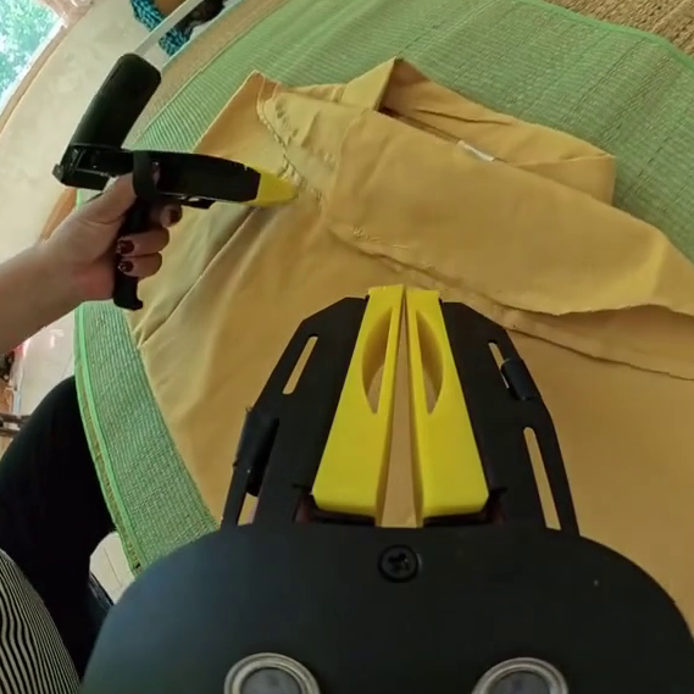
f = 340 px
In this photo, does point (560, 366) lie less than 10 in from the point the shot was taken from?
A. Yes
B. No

A

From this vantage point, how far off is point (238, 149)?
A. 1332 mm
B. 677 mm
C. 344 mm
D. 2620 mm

C

